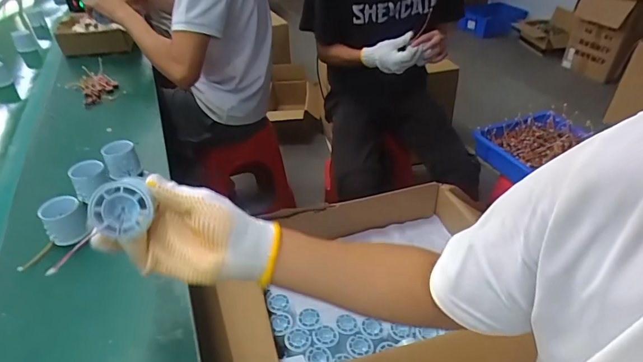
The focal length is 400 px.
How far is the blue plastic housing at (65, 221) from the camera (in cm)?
59.4
